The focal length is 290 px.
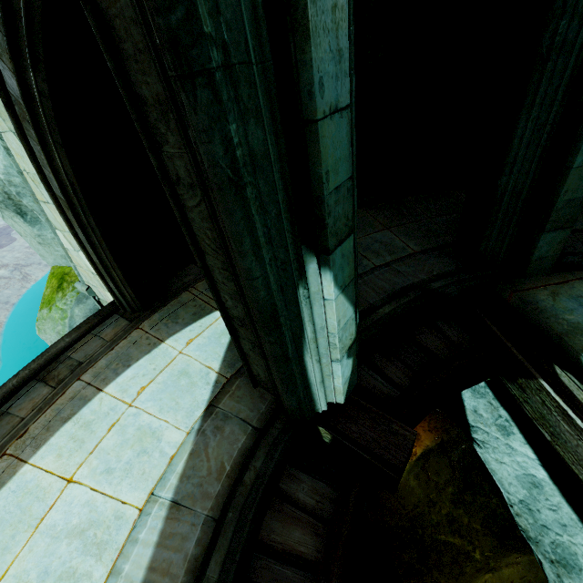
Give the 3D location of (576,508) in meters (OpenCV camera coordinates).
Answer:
(3.41, 2.60, 3.49)

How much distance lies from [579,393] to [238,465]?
3.56 meters

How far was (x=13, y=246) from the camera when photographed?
137 feet

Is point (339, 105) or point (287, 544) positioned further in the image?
point (287, 544)

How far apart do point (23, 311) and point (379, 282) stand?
4389cm

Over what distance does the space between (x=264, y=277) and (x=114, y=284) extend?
355 centimetres

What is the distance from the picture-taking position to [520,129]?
3094 millimetres

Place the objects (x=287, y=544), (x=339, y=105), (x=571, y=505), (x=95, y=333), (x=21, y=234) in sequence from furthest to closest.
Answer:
(x=21, y=234) → (x=95, y=333) → (x=571, y=505) → (x=287, y=544) → (x=339, y=105)

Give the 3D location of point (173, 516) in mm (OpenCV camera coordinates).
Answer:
(-1034, 1976, 2555)

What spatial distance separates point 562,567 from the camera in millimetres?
3332

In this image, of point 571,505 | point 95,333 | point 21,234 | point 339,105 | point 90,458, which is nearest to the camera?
point 339,105

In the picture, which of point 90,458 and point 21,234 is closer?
point 90,458

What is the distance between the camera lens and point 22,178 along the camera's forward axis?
370 centimetres

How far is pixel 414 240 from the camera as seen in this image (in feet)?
16.9

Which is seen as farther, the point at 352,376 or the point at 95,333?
the point at 95,333

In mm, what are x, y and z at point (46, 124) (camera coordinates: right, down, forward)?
(-2206, -1502, 2619)

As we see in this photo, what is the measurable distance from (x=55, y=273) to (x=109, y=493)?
5521 millimetres

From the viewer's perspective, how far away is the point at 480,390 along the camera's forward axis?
15.4 ft

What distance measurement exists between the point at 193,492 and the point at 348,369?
1832 mm

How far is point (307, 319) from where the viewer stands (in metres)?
2.23

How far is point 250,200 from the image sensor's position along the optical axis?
4.99 ft

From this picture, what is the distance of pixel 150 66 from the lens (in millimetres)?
1370

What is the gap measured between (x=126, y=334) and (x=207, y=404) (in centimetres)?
204
